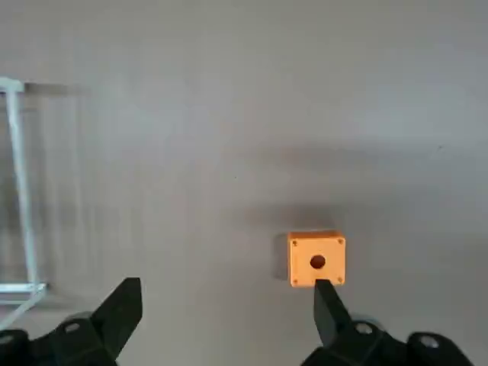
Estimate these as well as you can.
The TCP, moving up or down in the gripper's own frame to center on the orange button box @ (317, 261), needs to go 8.7 centimetres down.
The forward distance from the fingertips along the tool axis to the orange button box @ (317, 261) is 25.5 centimetres.
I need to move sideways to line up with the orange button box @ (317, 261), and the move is 10.6 centimetres to the right.
